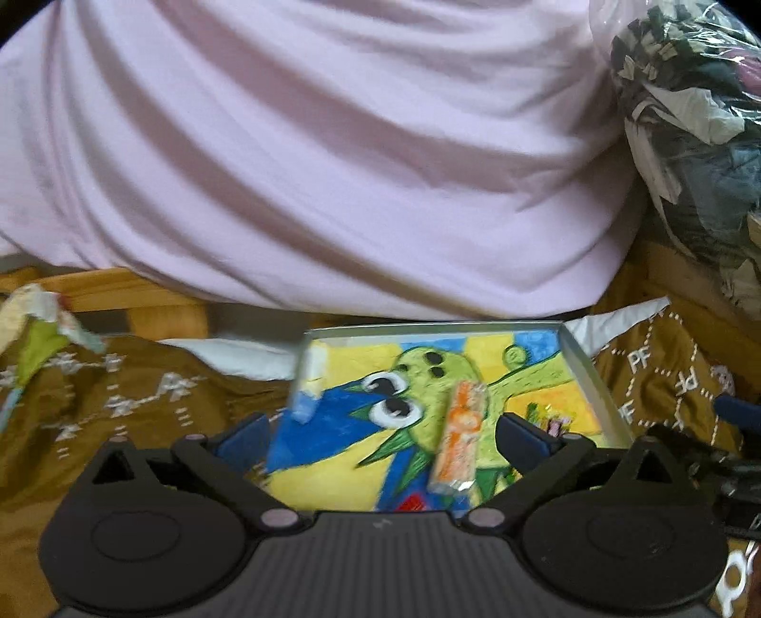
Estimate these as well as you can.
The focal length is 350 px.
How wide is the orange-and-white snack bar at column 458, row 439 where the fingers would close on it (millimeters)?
About 36 mm
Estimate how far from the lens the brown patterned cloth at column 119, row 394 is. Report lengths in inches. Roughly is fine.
About 12 in
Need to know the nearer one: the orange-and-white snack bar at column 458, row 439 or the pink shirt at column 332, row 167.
The orange-and-white snack bar
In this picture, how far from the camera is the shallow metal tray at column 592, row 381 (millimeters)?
About 379 mm
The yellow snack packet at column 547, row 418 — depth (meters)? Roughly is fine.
About 0.35 m
